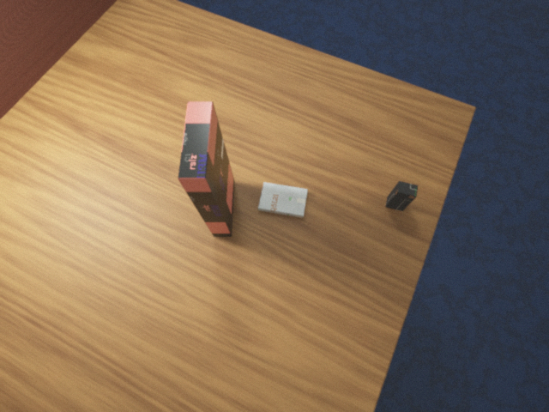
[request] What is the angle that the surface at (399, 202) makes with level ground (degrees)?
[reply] 90
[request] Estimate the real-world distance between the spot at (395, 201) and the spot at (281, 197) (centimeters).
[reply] 17
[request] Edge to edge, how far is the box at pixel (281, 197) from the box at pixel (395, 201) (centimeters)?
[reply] 12
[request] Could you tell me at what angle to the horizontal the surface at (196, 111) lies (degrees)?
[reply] 0
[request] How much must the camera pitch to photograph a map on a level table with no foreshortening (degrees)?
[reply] 22
